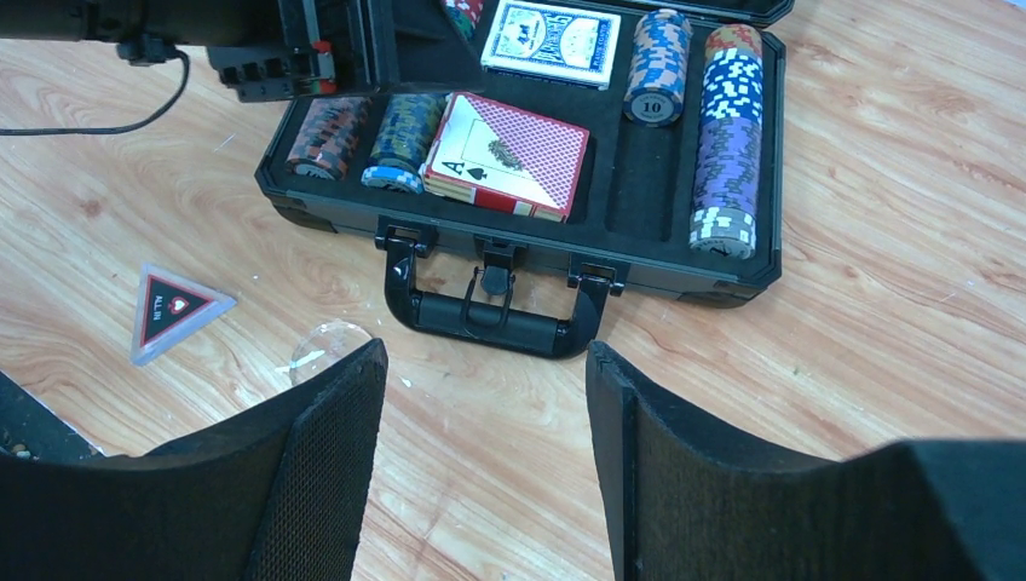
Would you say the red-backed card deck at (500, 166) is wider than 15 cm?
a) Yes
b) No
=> b
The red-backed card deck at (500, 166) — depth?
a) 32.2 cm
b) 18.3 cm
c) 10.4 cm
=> a
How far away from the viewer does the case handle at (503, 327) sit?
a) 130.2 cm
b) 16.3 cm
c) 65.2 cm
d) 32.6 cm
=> d
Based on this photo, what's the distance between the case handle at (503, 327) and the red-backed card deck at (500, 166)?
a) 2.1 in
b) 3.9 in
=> b
